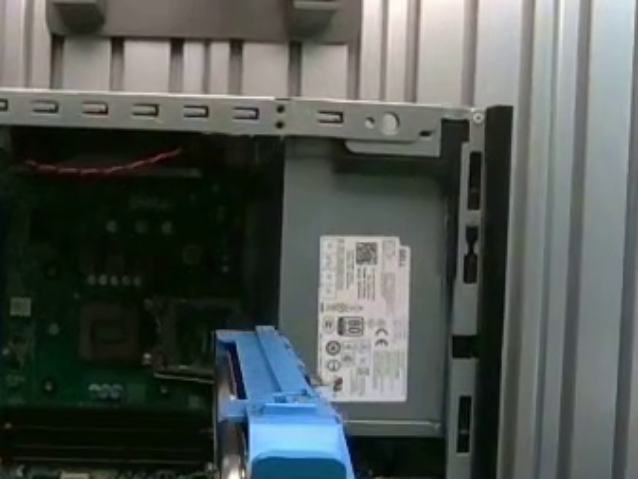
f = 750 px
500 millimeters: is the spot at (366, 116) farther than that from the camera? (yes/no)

No

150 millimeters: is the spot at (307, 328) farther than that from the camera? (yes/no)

Yes

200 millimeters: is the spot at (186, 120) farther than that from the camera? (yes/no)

Yes

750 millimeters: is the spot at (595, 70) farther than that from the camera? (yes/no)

No

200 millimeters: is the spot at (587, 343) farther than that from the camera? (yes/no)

Yes

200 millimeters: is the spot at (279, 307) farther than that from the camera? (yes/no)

Yes

